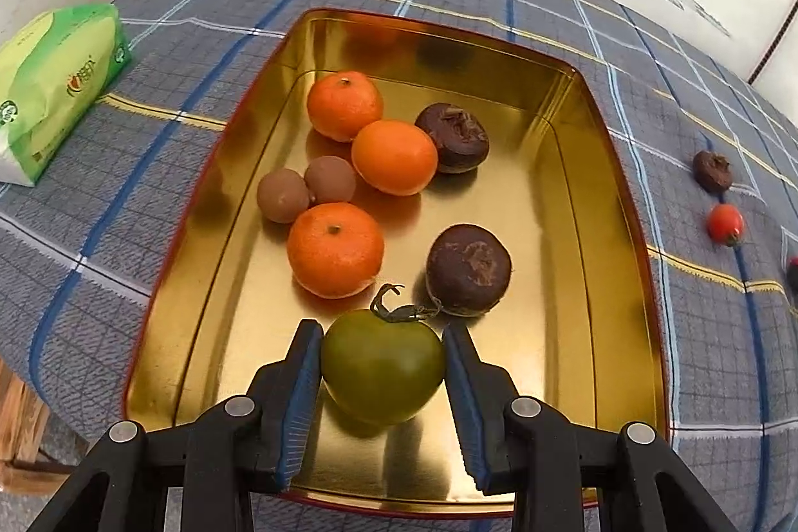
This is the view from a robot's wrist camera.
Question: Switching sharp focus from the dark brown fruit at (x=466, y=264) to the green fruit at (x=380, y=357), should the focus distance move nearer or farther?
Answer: nearer

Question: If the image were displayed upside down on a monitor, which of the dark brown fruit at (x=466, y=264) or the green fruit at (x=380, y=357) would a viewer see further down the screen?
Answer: the dark brown fruit

